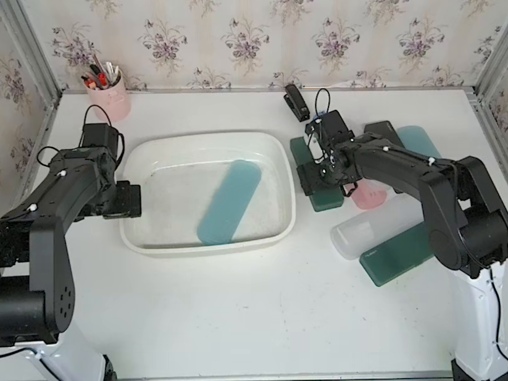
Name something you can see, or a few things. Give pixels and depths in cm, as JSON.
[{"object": "white plastic storage box", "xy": [180, 173], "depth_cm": 106.0}, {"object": "pens in cup", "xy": [96, 80], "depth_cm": 108.0}, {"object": "black stapler", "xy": [295, 102], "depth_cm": 116.3}, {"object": "pink pen holder cup", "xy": [115, 99], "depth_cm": 109.9}, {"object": "dark green pencil case front", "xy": [385, 262], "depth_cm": 90.9}]
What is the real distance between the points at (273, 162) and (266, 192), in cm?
7.5
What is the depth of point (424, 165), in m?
0.632
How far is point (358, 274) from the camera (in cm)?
90.6
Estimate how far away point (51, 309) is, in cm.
46.7
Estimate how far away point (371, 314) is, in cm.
86.1
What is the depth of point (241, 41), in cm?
116.0
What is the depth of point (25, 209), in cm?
52.6
